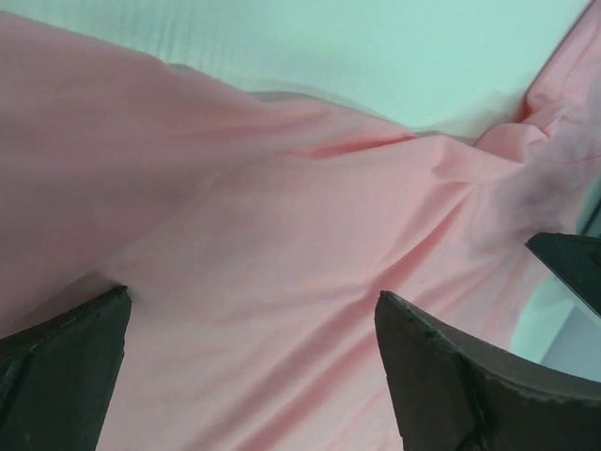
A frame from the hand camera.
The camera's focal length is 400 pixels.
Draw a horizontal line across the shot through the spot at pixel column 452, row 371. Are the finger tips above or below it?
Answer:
Above.
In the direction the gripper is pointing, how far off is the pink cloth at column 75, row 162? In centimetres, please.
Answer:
1.0 centimetres.
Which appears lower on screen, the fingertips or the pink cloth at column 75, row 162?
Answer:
The fingertips.
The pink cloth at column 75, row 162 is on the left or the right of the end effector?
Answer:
Left.
